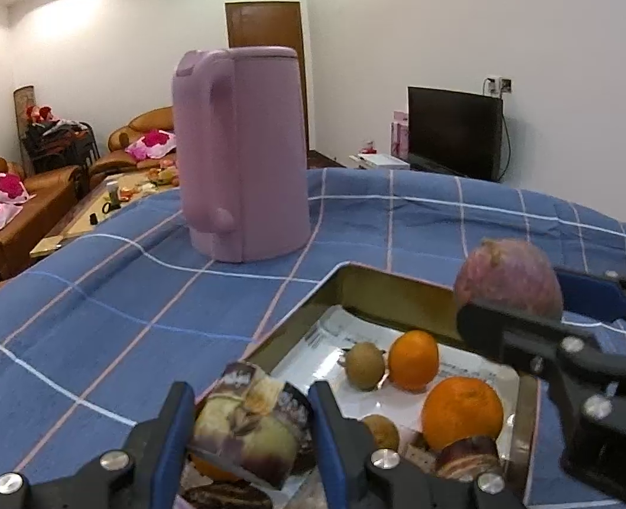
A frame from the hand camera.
(1) How far is pixel 524,155 to pixel 217,311 (centimetres)? Just the number.
Solution: 169.8
(2) What is the true 3D distance from pixel 291,73 to pixel 78,276 (centimetres)? Just the number.
Solution: 28.3
(3) Range to pixel 489,100 (centimetres)? Just the number.
Solution: 142.9
(4) Work out how far pixel 370,146 is from the camera's viewpoint. (Unit: centimetres) Just the number.
Solution: 252.3
(5) How much distance separates the camera from pixel 524,155 (centimetres)? Just the number.
Solution: 146.4
(6) I'd like the distance from the camera to pixel 291,73. (Unit: centimetres) Just the number.
Solution: 32.8
(7) Quick one: depth of pixel 78,276 (centimetres)? Just the number.
Solution: 27.9
(8) Measure how far pixel 147,305 and pixel 370,146 are from each other. (Unit: centimetres) Just the number.
Solution: 245.3
